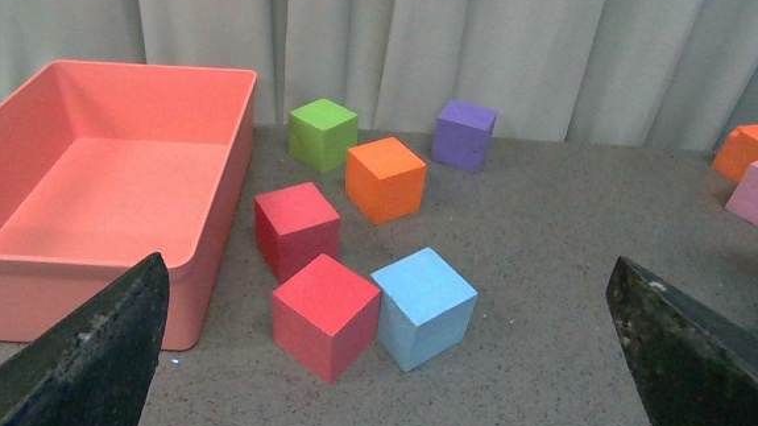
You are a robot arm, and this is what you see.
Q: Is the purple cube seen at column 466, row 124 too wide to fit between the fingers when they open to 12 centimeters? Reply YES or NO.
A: NO
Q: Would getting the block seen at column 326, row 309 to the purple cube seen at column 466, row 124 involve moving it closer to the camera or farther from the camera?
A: Farther
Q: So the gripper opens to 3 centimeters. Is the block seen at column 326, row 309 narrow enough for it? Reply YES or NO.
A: NO
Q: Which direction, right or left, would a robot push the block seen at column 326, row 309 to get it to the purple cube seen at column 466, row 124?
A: Right
